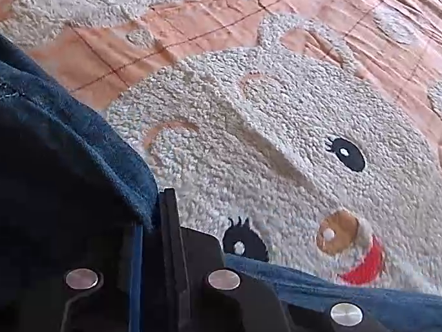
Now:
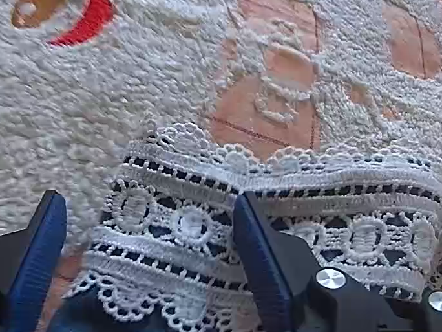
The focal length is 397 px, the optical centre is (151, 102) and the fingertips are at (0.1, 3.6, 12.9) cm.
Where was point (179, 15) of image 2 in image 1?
[418, 289]
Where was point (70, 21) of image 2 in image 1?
[355, 262]
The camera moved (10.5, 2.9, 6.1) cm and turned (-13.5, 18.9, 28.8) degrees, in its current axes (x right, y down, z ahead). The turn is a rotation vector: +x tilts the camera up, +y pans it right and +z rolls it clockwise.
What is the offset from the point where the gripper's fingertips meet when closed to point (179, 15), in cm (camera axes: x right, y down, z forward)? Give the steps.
In image 1: (418, 289)
Lens distortion: too large to triangulate
Depth: about 18.5 cm
Right of the camera = (x - centre x) * depth / focal length = (179 - 151) * 18.5 / 397 = 1.3 cm
Down from the camera = (y - centre y) * depth / focal length = (15 - 102) * 18.5 / 397 = -4.1 cm
Offset = (right, down, depth) - fingertips = (1.3, -4.1, 18.5) - (0.1, 3.6, 12.9) = (1.2, -7.7, 5.6) cm
Between the fingers? no
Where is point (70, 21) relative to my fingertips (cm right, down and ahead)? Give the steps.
In image 1: (355, 262)
Lens distortion: too large to triangulate
Depth: about 18.0 cm
Right of the camera = (x - centre x) * depth / focal length = (70 - 151) * 18.0 / 397 = -3.7 cm
Down from the camera = (y - centre y) * depth / focal length = (21 - 102) * 18.0 / 397 = -3.7 cm
Offset = (right, down, depth) - fingertips = (-3.7, -3.7, 18.0) - (0.1, 3.6, 12.9) = (-3.8, -7.3, 5.1) cm
Between the fingers? no
